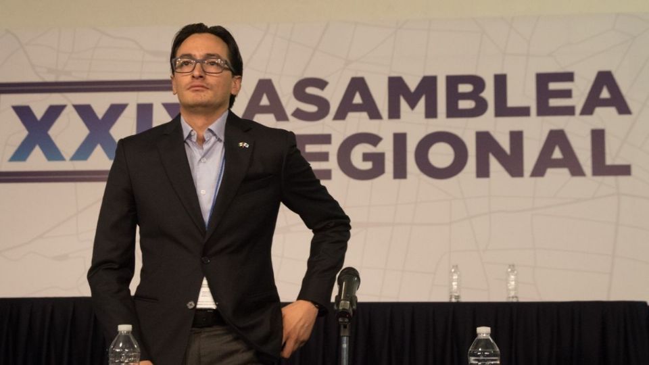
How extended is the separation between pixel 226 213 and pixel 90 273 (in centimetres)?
36

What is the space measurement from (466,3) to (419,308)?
3454 millimetres

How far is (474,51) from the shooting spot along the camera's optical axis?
12.4m

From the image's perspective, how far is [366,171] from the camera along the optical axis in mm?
12328

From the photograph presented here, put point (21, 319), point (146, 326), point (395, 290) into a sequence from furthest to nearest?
1. point (395, 290)
2. point (21, 319)
3. point (146, 326)

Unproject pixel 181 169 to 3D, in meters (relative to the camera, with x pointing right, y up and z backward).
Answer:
(-0.36, 0.03, -4.71)

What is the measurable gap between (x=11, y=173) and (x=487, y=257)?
335cm

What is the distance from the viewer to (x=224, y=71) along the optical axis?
16.2ft

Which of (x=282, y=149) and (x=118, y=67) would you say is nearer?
(x=282, y=149)

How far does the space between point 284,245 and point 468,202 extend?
1.24 meters

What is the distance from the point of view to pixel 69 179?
1279 centimetres

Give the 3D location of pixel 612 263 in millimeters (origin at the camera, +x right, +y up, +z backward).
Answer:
(1812, -513, -11844)

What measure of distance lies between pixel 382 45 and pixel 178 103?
1.43 m

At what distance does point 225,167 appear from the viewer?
4.73 m

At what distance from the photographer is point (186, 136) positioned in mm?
4891

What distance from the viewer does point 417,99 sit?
12.4 meters

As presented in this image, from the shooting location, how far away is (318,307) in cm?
483

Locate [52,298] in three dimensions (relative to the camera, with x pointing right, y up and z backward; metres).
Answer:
(-1.48, -0.63, -10.21)

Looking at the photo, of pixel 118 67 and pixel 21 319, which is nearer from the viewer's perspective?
pixel 21 319

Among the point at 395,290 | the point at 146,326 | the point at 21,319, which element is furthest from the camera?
the point at 395,290

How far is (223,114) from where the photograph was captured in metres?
4.98

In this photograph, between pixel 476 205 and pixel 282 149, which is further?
pixel 476 205

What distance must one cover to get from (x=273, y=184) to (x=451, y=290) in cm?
702
